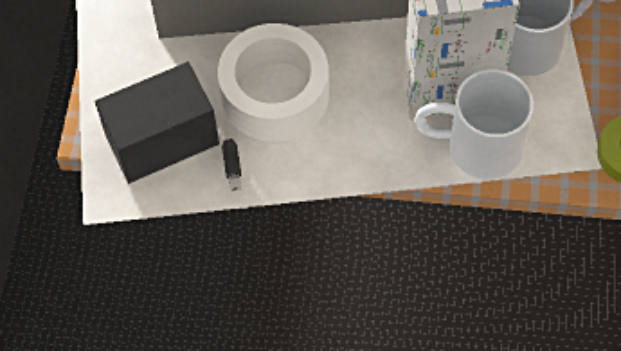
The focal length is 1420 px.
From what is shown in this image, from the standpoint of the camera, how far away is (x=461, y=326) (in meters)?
2.214

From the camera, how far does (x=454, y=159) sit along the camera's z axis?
1.398m

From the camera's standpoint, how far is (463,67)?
134.1 cm

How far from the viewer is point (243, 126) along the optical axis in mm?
1407

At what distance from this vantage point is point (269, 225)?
90.48 inches

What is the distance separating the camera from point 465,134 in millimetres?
1334
